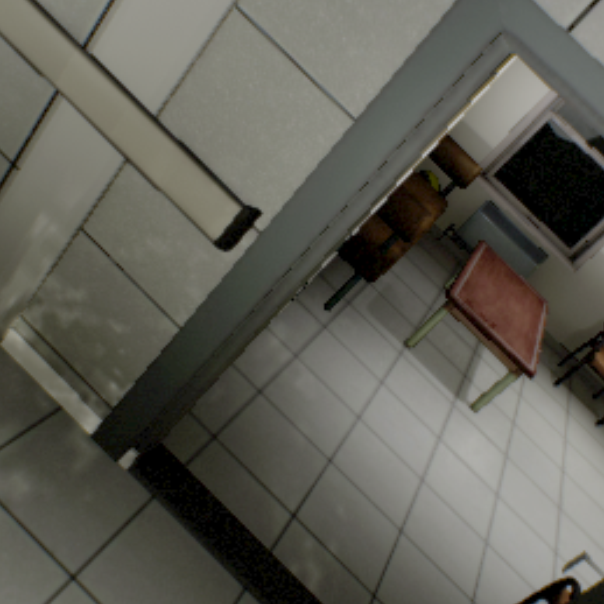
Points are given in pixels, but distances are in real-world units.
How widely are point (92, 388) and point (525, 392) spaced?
415 cm

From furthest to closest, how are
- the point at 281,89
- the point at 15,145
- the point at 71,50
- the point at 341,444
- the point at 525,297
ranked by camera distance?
the point at 525,297 > the point at 341,444 > the point at 15,145 > the point at 71,50 > the point at 281,89

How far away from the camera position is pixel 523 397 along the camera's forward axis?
5982 mm

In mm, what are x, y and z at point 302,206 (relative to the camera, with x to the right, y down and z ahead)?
(4, -302, 2338)

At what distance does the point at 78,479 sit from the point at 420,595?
174 centimetres

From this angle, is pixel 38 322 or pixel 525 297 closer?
pixel 38 322

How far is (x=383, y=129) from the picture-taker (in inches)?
85.5

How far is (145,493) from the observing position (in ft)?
9.62

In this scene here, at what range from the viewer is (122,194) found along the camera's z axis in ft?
8.51

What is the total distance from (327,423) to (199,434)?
0.90 meters

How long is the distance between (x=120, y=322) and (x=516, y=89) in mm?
5116

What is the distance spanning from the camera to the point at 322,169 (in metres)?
2.27

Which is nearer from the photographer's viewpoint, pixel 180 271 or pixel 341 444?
pixel 180 271

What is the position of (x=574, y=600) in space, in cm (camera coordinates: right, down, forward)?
(97, 105, 264)

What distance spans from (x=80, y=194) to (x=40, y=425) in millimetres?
889

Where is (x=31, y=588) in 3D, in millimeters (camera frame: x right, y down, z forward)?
(-845, 899, 2397)

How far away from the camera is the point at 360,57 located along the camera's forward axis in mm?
2156

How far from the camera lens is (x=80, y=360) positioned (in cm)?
289

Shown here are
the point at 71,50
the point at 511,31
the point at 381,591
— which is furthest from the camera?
the point at 381,591

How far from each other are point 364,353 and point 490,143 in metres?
3.08

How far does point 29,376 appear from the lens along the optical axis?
2.96m

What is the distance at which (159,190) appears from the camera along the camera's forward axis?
247cm

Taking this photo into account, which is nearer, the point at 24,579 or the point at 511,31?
the point at 511,31
